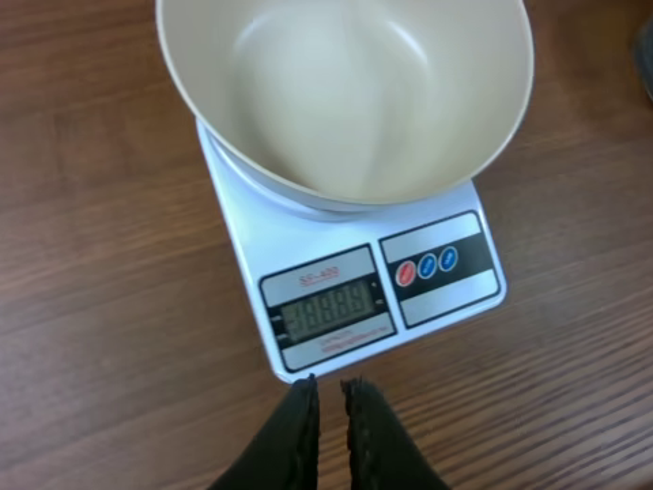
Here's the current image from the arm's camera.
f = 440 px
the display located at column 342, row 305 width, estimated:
2.0 centimeters.
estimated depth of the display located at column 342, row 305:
25.3 centimeters.
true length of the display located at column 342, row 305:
5.1 centimeters.
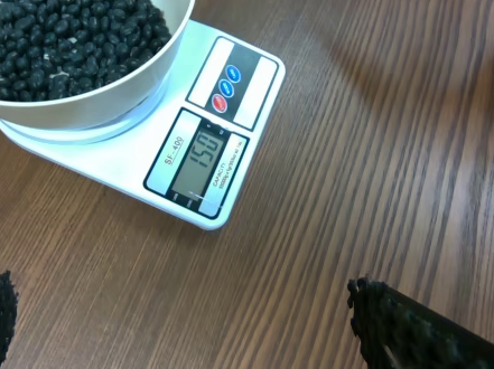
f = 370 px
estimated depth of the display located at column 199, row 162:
25.8 centimeters.
